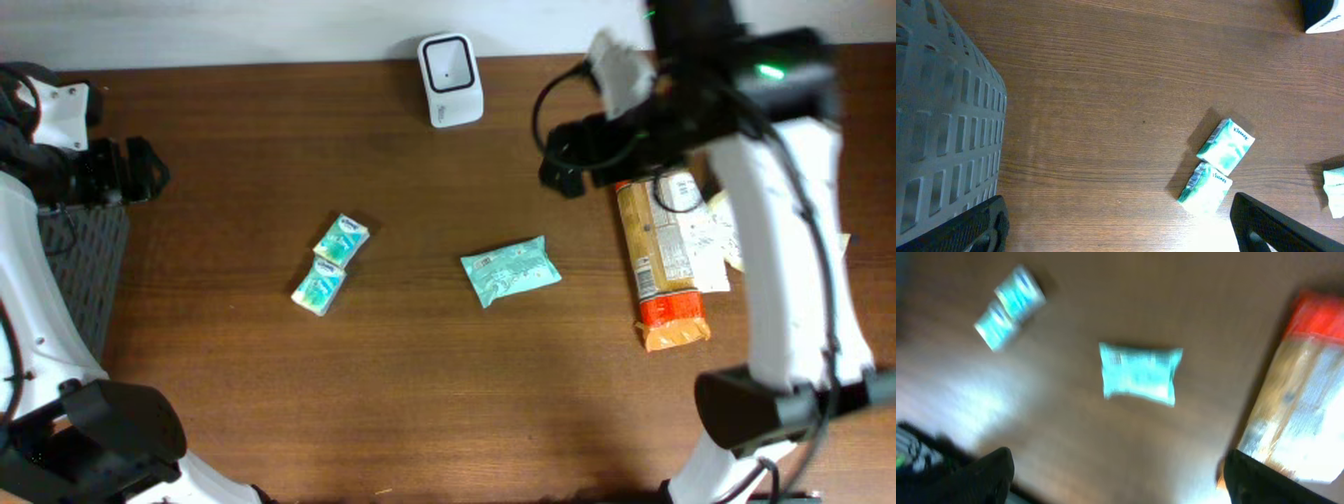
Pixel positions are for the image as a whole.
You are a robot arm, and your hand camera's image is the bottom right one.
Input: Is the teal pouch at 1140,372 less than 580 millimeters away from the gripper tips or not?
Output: Yes.
